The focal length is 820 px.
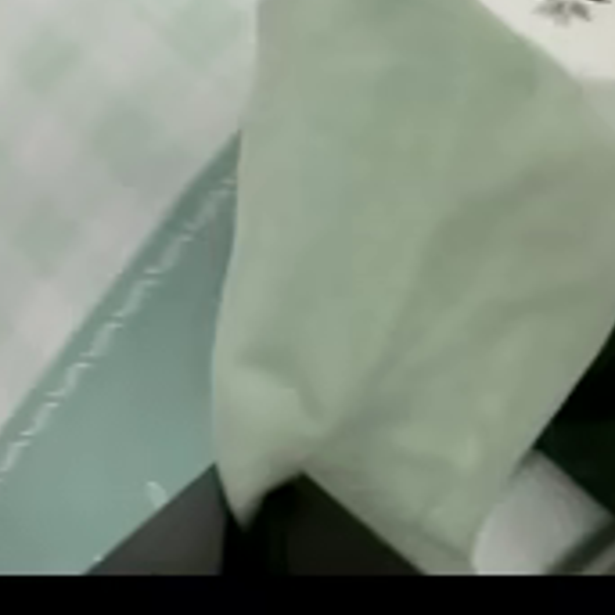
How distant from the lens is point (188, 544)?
0.141m

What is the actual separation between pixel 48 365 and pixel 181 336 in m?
0.099

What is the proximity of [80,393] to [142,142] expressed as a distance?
167 mm

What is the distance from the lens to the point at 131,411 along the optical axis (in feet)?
1.696

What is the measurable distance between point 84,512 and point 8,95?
0.282 meters

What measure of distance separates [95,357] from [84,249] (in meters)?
0.070

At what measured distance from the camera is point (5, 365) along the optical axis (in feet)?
1.781

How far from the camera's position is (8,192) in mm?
540

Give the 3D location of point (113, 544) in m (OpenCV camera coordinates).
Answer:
(-0.125, 0.154, 0.523)

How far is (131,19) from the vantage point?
1.681ft

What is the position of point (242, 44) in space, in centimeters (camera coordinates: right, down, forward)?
(-3.9, -15.6, 49.2)

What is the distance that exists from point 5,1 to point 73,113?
0.090 meters

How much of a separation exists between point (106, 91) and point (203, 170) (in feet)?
0.284

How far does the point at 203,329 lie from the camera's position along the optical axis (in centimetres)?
50.2

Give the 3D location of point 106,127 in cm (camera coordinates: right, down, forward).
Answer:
(-12.8, -11.5, 52.0)

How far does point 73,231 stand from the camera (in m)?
0.527

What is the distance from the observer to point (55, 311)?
0.532 meters

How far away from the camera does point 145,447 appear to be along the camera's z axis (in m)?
0.515
